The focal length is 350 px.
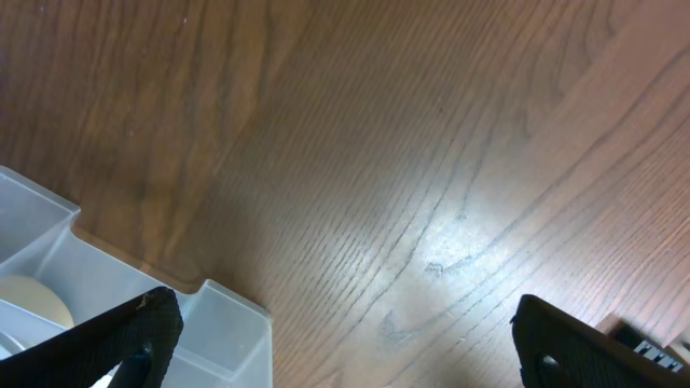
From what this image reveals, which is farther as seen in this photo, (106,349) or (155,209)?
(155,209)

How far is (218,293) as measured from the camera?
28.0cm

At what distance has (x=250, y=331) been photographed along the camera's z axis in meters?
0.297

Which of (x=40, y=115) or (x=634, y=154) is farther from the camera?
(x=634, y=154)

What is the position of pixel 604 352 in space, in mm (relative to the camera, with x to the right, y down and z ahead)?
(48, 30, 64)

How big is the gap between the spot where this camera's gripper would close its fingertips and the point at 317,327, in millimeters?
224

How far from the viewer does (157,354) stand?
3.39 inches

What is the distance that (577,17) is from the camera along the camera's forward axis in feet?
0.769

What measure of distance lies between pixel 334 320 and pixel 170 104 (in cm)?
21.3

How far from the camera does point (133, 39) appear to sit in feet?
0.711

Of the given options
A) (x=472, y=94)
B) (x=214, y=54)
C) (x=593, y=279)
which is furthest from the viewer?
(x=593, y=279)

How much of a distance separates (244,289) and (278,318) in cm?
4.0

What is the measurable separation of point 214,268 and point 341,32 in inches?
7.80

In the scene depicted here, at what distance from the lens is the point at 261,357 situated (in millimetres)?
307

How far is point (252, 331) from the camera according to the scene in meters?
0.297

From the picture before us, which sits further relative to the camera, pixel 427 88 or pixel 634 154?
pixel 634 154

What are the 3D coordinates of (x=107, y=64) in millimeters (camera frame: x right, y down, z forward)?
(-149, -82, 220)

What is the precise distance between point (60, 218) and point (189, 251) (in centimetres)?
9.1

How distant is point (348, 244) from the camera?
0.911ft

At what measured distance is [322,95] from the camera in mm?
238

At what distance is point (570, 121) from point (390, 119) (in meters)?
0.137

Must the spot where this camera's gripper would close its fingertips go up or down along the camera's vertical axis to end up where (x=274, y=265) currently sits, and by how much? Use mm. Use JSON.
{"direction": "down", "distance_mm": 23}

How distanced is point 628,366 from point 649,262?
1.106ft

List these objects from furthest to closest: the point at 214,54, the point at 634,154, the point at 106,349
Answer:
the point at 634,154, the point at 214,54, the point at 106,349

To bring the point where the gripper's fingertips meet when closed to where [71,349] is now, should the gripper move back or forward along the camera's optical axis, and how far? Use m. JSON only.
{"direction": "back", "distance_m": 0.034}

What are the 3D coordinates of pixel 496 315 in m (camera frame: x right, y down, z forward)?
(0.140, 0.111, 0.314)

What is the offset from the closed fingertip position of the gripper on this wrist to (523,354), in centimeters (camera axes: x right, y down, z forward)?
(4.7, 0.7, -0.5)
